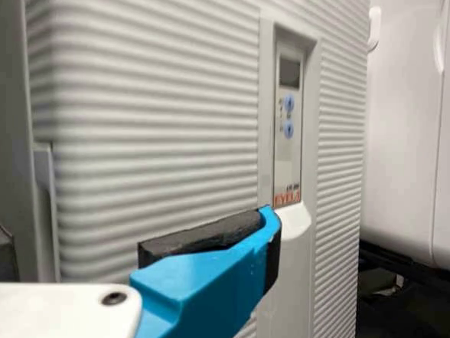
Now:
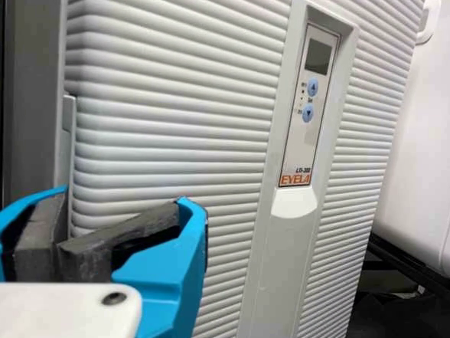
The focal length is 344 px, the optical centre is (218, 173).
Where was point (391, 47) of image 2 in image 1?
[350, 56]
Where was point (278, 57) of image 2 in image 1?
[254, 78]
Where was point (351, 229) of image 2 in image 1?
[343, 239]
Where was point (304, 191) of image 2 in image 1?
[297, 209]
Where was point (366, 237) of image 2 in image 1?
[356, 244]
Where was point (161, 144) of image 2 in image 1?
[151, 184]
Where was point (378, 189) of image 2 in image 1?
[359, 194]
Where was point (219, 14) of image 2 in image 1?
[192, 39]
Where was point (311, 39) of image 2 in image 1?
[281, 56]
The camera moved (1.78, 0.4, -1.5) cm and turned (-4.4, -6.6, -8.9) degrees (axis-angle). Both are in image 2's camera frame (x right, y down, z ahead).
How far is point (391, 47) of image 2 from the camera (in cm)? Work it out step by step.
In image 1: (350, 56)
Lens distortion: small
With the camera's turn undone = (350, 56) rotated by (4.4, 6.6, 8.9) degrees = (423, 45)
Shift in x = 423 - 391 = 32 px
Pixels from centre = 423 - 218 = 205 px
Depth = (focal length * move right - pixels from centre * move ahead) / shift = (344 * 1.78 - 205 * (-1.5)) / 32 = (612.32 - (-307.5)) / 32 = 919.82 / 32 = 28.7 cm
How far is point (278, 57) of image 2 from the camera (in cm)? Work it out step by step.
In image 1: (254, 78)
Lens distortion: small
With the camera's turn undone = (254, 78) rotated by (4.4, 6.6, 8.9) degrees = (313, 57)
Shift in x = 313 - 278 = 35 px
Pixels from centre = 313 - 218 = 95 px
Depth = (focal length * move right - pixels from centre * move ahead) / shift = (344 * 1.78 - 95 * (-1.5)) / 35 = (612.32 - (-142.5)) / 35 = 754.82 / 35 = 21.6 cm
